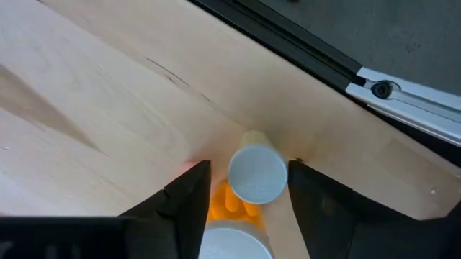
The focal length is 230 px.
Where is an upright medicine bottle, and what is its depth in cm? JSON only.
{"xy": [257, 173], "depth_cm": 10.7}
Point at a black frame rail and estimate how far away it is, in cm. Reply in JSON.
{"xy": [302, 50], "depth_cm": 15.4}
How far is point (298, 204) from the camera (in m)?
0.094
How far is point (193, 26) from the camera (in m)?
0.155
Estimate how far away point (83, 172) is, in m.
0.178
